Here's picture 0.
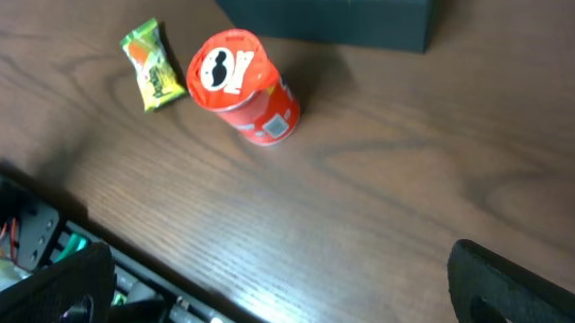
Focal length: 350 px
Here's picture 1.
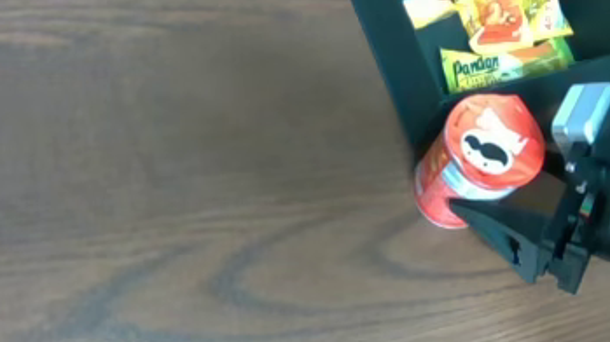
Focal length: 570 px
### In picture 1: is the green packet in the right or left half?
right

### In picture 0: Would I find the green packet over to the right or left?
left

